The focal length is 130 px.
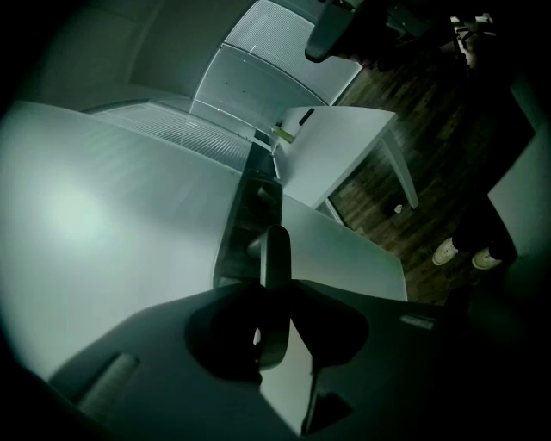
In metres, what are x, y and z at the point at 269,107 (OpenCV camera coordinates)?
(-0.101, -1.940, 1.875)

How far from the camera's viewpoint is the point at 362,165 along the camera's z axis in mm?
1141

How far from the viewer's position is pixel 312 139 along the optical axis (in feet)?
2.197

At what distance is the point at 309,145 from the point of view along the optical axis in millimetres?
670

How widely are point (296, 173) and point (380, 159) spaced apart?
3.207ft

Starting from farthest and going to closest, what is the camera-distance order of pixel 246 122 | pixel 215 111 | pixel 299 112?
1. pixel 246 122
2. pixel 215 111
3. pixel 299 112

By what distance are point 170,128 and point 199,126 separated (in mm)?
329

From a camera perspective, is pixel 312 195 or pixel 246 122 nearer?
pixel 312 195

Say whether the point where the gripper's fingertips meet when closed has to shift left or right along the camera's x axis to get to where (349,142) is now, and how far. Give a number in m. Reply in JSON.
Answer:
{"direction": "right", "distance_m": 0.272}

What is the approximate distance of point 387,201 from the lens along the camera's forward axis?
2.797ft

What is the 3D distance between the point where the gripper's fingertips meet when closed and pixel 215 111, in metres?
2.462

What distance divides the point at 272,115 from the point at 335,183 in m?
2.324

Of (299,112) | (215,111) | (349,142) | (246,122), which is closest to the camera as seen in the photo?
(349,142)

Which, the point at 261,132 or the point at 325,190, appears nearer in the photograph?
the point at 325,190

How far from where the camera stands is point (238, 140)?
1127mm

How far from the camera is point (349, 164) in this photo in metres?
0.393

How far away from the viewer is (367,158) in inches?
43.82

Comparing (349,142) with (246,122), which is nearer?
(349,142)

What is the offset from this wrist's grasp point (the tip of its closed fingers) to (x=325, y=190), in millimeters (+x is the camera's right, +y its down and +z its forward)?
(176, -154, 352)

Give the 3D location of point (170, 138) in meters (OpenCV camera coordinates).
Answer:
(-0.624, -0.474, 0.577)

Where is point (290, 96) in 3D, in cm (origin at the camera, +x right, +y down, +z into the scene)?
(26.0, -210.5, 177.1)

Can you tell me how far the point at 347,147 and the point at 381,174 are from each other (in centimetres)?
87.0

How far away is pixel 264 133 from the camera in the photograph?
214.9 cm

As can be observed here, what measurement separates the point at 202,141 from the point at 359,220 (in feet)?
4.570

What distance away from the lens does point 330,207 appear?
4.246ft

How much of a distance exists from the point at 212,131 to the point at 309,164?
3.129 feet
